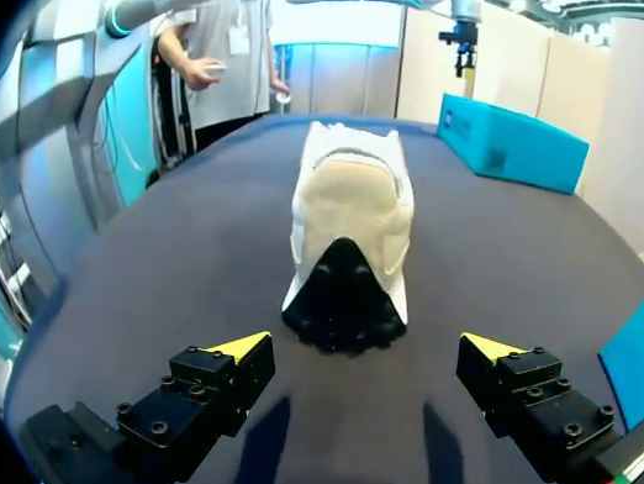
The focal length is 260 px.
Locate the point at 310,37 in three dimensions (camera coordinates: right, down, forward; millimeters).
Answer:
(-161, -1486, 1477)

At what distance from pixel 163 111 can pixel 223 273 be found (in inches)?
115.24

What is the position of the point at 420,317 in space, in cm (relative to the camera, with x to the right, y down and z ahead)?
(7.5, 6.0, 18.7)

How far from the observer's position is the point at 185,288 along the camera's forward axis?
22.1cm

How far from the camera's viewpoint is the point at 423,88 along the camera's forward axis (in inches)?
66.67

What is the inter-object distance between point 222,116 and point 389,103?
1439 mm

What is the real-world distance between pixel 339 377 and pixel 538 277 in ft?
0.771

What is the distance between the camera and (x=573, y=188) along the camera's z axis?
15.34 inches

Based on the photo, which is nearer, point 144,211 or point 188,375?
point 188,375

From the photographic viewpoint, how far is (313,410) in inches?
5.31

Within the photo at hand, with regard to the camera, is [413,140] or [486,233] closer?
[486,233]

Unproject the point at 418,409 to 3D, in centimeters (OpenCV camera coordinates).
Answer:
(5.5, 10.4, 12.8)

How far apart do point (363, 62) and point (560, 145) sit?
175.9 centimetres

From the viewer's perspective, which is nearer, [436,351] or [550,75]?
[436,351]

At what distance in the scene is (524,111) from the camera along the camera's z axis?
169.4 cm

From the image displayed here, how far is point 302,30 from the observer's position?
1.439m

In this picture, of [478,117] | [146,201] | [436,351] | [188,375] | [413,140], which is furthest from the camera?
[413,140]

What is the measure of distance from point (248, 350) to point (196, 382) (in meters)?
0.029

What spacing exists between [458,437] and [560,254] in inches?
11.20

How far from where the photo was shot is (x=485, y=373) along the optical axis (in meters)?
0.066

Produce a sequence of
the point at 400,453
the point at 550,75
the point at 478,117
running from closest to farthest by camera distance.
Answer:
the point at 400,453
the point at 478,117
the point at 550,75

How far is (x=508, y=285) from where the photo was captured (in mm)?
204

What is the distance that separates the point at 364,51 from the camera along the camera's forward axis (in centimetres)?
157.2
